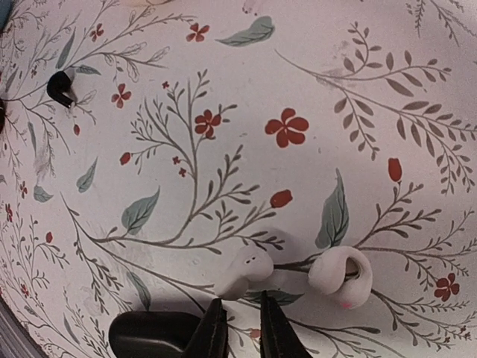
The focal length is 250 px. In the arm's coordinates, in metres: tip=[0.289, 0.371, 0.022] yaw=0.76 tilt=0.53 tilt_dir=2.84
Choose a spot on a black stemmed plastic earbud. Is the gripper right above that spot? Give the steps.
Black stemmed plastic earbud: pixel (58, 85)
Going straight down, the gripper lands at: (250, 294)
Error right in the image ~ -0.125 m
Error up in the image ~ 0.118 m
Image right, in the arm's axes = (cos(yaw), sin(yaw)) = (cos(0.76), sin(0.76)) = (0.725, 0.689)
Image up, in the arm's axes = (-sin(yaw), cos(yaw)) = (-0.689, 0.725)
Move = error right * image right + error up * image up = -0.125 * (0.725, 0.689) + 0.118 * (-0.689, 0.725) = (-0.172, -0.001) m
Goal = tip + move = (0.289, 0.371) + (-0.172, -0.001) = (0.117, 0.370) m
Length of the move = sqrt((-0.172)**2 + (-0.001)**2) = 0.172 m
Lined up (within 0.02 m)? 0.172 >= 0.02, so no
